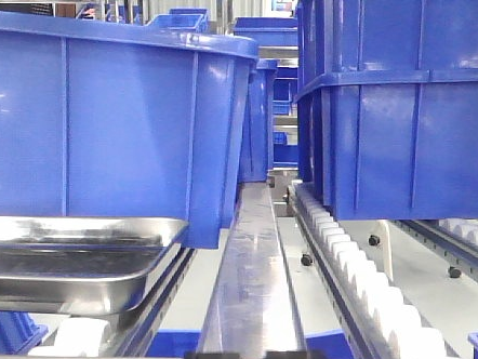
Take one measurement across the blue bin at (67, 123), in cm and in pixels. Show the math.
True span ≈ 15.0 cm
Opposite edges: (58, 214), (79, 22)
Apparent span = √((79 - 58)² + (214 - 22)²) = 193 px
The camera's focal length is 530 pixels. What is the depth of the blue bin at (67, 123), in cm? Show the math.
Distance = focal length · true span / apparent span = 530 · 15.0 / 193 = 41.2 cm
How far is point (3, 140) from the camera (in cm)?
43.0
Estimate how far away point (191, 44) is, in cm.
41.3
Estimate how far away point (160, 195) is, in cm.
45.2
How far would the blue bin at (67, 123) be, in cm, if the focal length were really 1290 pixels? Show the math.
Distance = focal length · true span / apparent span = 1290 · 15.0 / 193 = 100.3 cm
